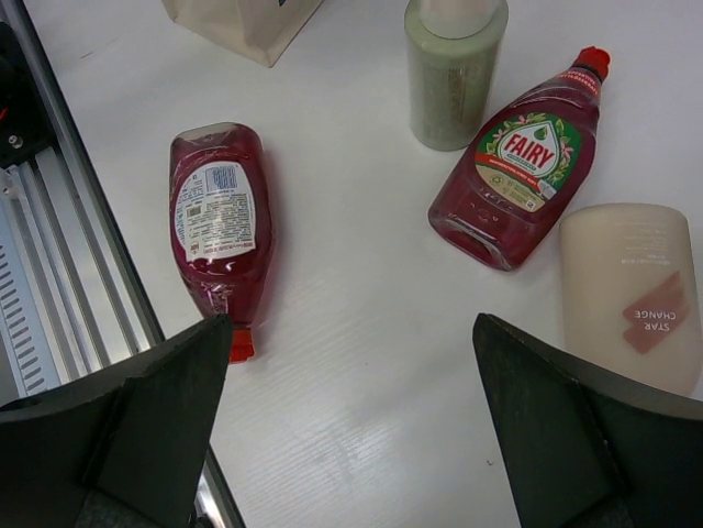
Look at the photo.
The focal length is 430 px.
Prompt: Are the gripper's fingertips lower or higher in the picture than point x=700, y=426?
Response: Higher

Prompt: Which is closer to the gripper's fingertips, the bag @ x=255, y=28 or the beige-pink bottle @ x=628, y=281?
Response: The beige-pink bottle

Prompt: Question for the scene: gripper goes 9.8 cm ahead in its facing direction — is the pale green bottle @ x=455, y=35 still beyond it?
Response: Yep

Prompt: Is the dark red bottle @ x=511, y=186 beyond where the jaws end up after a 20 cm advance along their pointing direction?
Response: Nope

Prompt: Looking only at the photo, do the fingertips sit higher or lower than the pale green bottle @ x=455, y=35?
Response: Lower

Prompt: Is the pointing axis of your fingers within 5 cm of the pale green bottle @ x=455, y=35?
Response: Nope

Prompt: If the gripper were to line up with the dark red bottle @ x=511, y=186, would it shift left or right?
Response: Right

